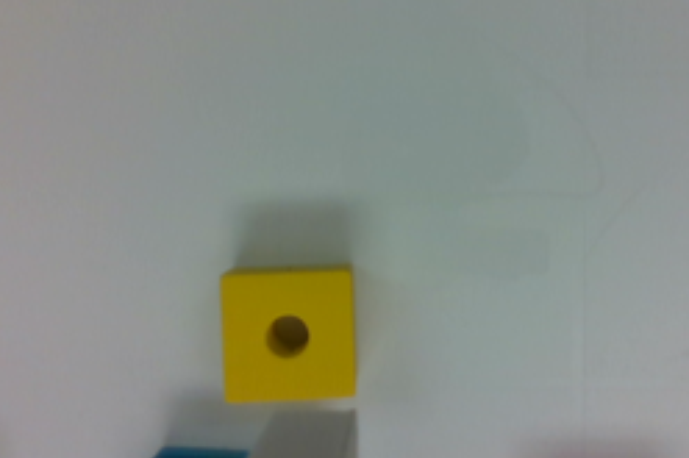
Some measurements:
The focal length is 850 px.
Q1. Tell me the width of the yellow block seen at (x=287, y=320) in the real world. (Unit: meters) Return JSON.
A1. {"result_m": 0.049}

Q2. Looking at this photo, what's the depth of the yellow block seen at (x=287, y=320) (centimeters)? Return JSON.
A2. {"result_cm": 34.1}

